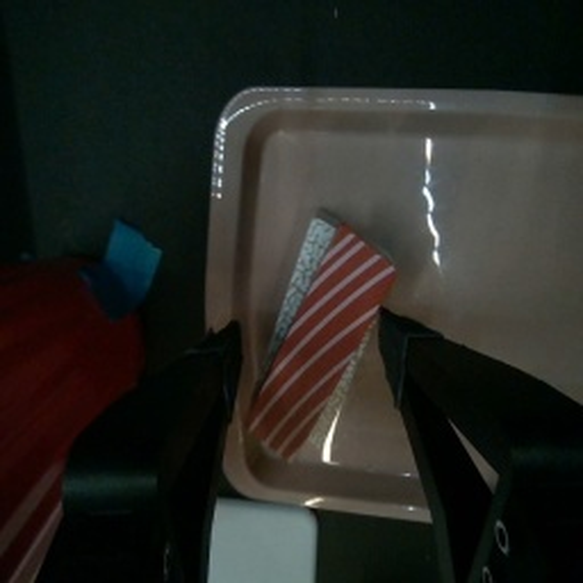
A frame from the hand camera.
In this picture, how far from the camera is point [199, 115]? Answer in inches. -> approx. 6.2 in
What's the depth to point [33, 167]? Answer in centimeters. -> approx. 17.4 cm
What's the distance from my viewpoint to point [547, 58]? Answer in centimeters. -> approx. 13.8 cm
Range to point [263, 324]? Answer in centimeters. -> approx. 17.6 cm
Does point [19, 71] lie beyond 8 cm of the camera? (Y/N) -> Y
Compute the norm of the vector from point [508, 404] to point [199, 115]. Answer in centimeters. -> approx. 14.2 cm
